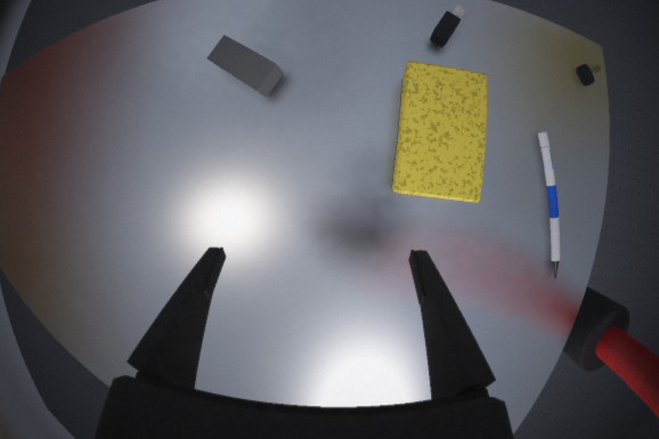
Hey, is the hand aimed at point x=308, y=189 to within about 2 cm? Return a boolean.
False
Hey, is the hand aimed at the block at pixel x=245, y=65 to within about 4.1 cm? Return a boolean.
False
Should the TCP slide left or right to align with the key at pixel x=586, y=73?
right
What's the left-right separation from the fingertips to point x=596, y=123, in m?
right by 0.281
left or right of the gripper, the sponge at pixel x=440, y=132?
right
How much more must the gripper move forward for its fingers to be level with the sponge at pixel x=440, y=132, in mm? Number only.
85
